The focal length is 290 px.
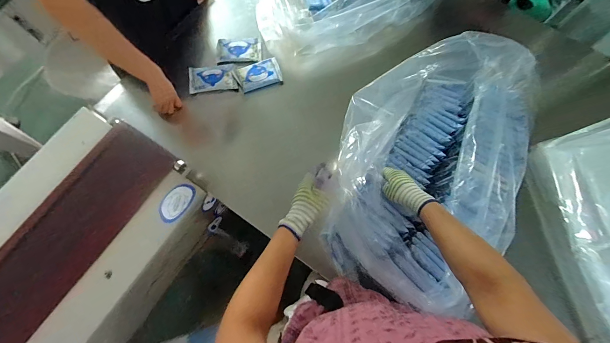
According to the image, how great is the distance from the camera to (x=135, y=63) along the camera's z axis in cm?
69.9

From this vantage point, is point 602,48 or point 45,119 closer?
point 602,48

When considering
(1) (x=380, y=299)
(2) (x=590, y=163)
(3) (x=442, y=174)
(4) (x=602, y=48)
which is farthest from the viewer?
(4) (x=602, y=48)

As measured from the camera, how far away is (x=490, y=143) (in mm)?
682

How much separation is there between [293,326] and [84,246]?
0.55 m

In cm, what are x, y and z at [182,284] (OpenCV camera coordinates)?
(-55.7, 51.3, 131.2)

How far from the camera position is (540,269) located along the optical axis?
750 millimetres

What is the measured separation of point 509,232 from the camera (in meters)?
0.57

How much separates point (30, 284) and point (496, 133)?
1.12 metres

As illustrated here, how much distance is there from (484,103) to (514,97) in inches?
4.57

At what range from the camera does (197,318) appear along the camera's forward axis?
1.31 metres

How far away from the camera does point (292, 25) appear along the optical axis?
0.83m

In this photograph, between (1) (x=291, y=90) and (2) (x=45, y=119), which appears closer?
(1) (x=291, y=90)

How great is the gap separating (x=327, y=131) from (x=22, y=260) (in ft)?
3.43

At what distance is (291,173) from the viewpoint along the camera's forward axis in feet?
4.78

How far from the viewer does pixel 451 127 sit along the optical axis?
0.78m

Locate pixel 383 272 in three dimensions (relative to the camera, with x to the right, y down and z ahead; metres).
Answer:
(0.147, 0.189, 0.542)

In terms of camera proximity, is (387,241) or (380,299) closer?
(380,299)

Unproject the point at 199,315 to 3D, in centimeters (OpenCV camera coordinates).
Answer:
(-48.0, 65.5, 131.6)

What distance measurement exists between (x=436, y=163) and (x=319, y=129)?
0.65m

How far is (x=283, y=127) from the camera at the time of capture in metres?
1.36

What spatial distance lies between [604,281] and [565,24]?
1246 mm

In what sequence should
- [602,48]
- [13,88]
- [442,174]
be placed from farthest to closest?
[13,88] → [602,48] → [442,174]
